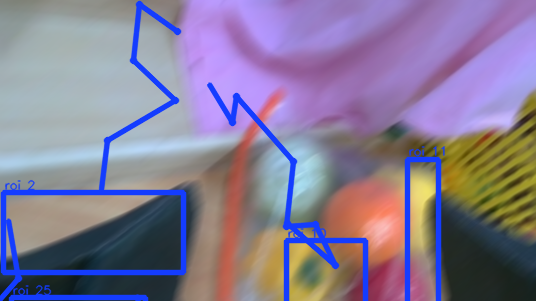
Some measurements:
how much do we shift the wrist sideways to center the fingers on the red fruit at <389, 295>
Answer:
Right by 6.7 cm.
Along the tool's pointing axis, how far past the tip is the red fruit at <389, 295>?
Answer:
4.5 cm.
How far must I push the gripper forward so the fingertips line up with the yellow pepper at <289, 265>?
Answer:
6.7 cm.
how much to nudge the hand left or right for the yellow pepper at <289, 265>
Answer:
Left by 2.1 cm.
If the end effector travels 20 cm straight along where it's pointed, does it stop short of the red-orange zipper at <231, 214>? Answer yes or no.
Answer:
No.
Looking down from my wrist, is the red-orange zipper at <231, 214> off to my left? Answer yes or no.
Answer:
Yes.
